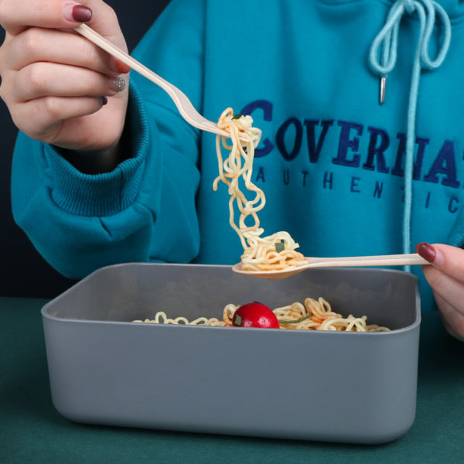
Tell me how wide the ribbed cuff located at [104, 183] is.
6.8cm

What's nearer the camera in this picture, the noodle in container located at [233, 356] or the beige fork?
the noodle in container

Estimate how far from the lens the red radish is.
46.1cm

